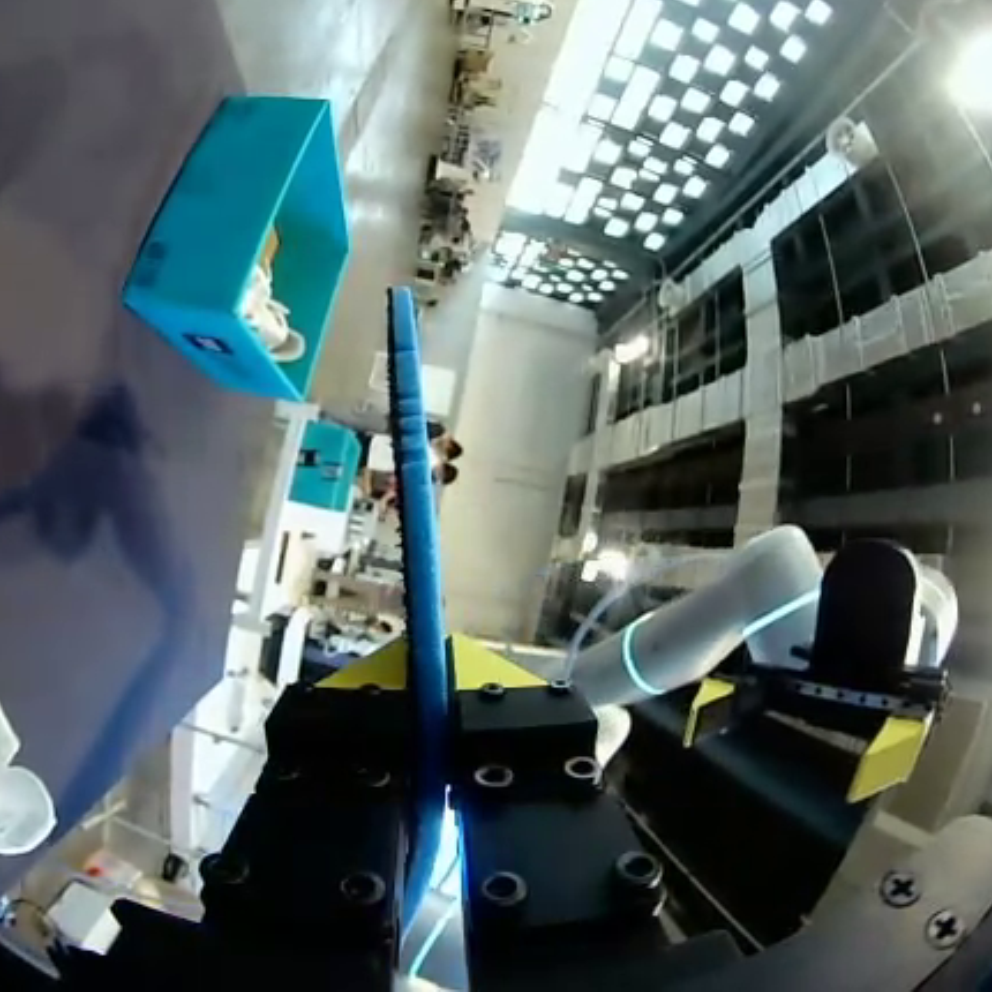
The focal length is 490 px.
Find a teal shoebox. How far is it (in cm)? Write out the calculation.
Position in the image: (326, 474)
Opposite edges: (316, 507), (337, 424)
Apparent span = sqrt((337 - 316)**2 + (507 - 424)**2) = 86 px
Actual span ~ 29.2 cm
Distance from the camera = focal length * actual span / apparent span = 490 * 29.2 / 86 = 166.4 cm
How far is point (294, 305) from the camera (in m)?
0.784
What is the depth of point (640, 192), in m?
7.118
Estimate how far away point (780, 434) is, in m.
5.044
